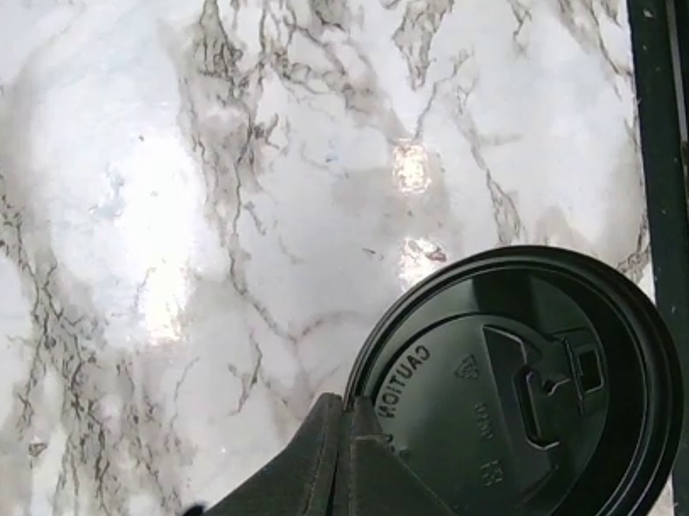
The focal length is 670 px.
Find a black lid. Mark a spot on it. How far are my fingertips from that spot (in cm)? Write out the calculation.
Where the fingertips would meet: pixel (345, 413), depth: about 14.9 cm
Black lid: pixel (522, 381), depth: about 17.6 cm
Forward = object depth - fingertip depth = 17.6 - 14.9 = 2.7 cm
Right of the fingertips: about 4.6 cm
Down from the fingertips: about -0.5 cm
Total distance = sqrt(forward^2 + right^2 + down^2) = sqrt(2.7^2 + 4.6^2 + (-0.5)^2) = 5.4 cm
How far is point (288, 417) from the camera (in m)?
0.278
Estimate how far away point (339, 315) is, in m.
0.288
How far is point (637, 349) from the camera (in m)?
0.178
